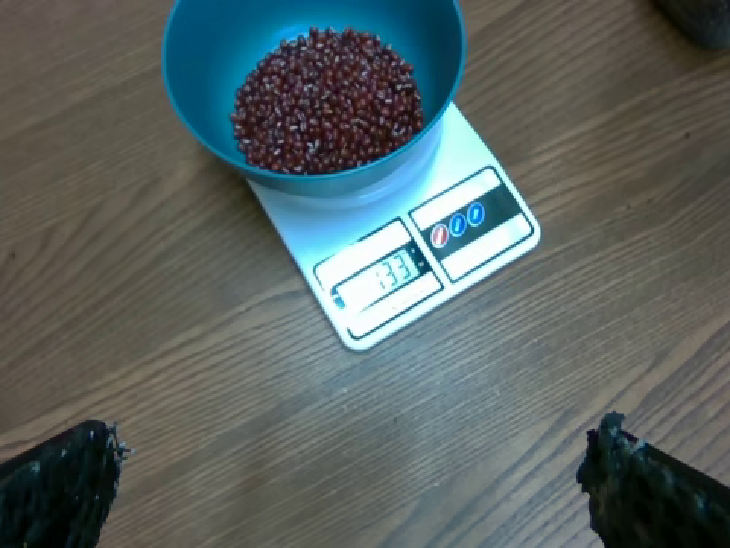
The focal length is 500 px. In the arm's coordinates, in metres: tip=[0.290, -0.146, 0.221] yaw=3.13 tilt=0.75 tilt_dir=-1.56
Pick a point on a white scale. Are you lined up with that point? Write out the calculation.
White scale: pixel (394, 244)
Spot straight below the gripper: (364, 433)
Error right in the image ≈ 0.020 m
Error up in the image ≈ 0.118 m
Image right, in the arm's axes = (cos(yaw), sin(yaw)) = (cos(3.13), sin(3.13)) = (-1.000, 0.012)
Image up, in the arm's axes = (-sin(yaw), cos(yaw)) = (-0.012, -1.000)
Move = error right * image right + error up * image up = 0.020 * (-1.000, 0.012) + 0.118 * (-0.012, -1.000) = (-0.021, -0.118) m
Goal = tip + move = (0.290, -0.146) + (-0.021, -0.118) = (0.269, -0.264) m
Length of the move = sqrt((-0.021)^2 + (-0.118)^2) = 0.120 m
Lined up (within 0.02 m)? 0.120 >= 0.02, so no
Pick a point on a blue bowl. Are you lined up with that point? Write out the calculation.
Blue bowl: pixel (222, 31)
Spot straight below the gripper: (364, 433)
Error right in the image ≈ -0.089 m
Error up in the image ≈ 0.241 m
Image right, in the arm's axes = (cos(yaw), sin(yaw)) = (cos(3.13), sin(3.13)) = (-1.000, 0.012)
Image up, in the arm's axes = (-sin(yaw), cos(yaw)) = (-0.012, -1.000)
Move = error right * image right + error up * image up = -0.089 * (-1.000, 0.012) + 0.241 * (-0.012, -1.000) = (0.086, -0.242) m
Goal = tip + move = (0.290, -0.146) + (0.086, -0.242) = (0.376, -0.388) m
Length of the move = sqrt(0.086^2 + (-0.242)^2) = 0.257 m
Lined up (within 0.02 m)? 0.257 >= 0.02, so no
